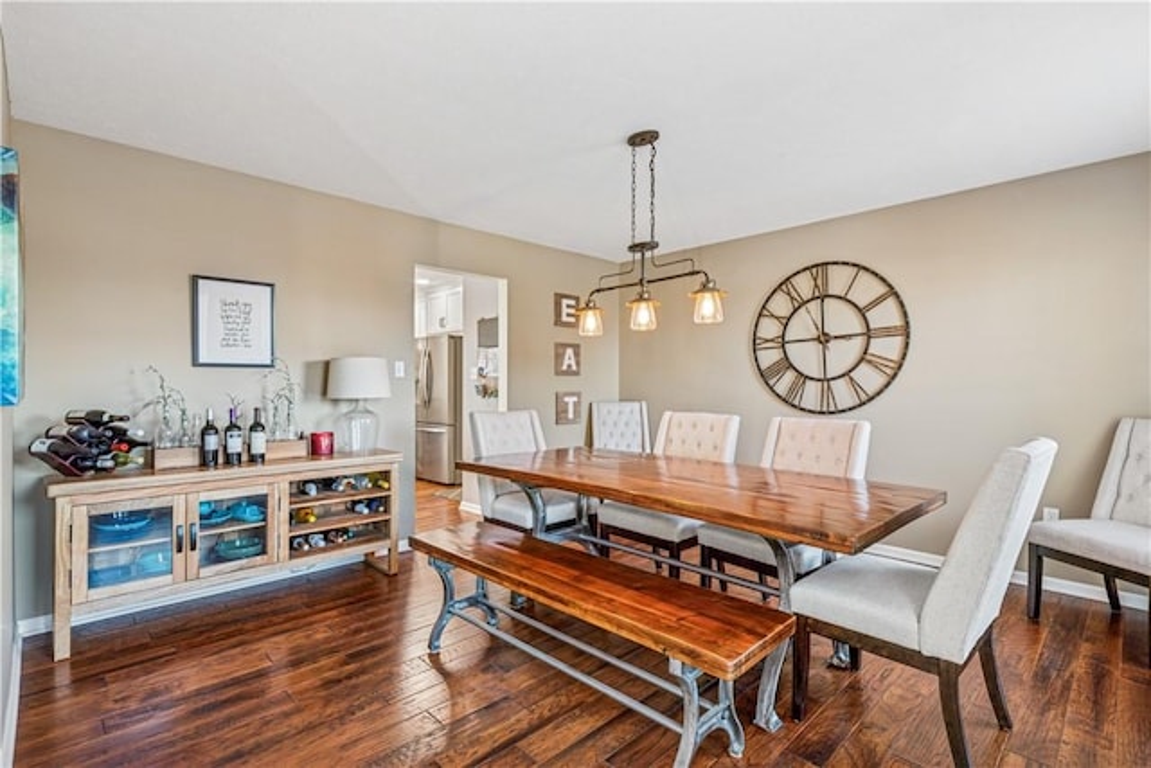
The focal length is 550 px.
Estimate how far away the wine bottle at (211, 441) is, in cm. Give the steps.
Endpoints: (210, 409), (209, 467)
Actual size: about 30.5 cm
Size in the image = sqrt((210 - 209)^2 + (467 - 409)^2) = 58 px
Distance from the camera = focal length * actual size / size in the image = 550 * 30.5 / 58 = 289.2 cm
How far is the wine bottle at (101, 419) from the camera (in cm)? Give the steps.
Endpoints: (63, 418), (131, 418)
Actual size: about 31.2 cm
Size in the image = 131 - 63 = 68 px
Distance from the camera = focal length * actual size / size in the image = 550 * 31.2 / 68 = 252.4 cm
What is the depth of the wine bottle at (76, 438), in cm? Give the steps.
Endpoints: (47, 428), (110, 442)
Actual size: about 29.5 cm
Size in the image = sqrt((110 - 47)^2 + (442 - 428)^2) = 65 px
Distance from the camera = focal length * actual size / size in the image = 550 * 29.5 / 65 = 249.6 cm
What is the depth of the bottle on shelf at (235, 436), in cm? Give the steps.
Endpoints: (233, 407), (233, 465)
Actual size: about 31.3 cm
Size in the image = 465 - 407 = 58 px
Distance from the camera = focal length * actual size / size in the image = 550 * 31.3 / 58 = 296.8 cm
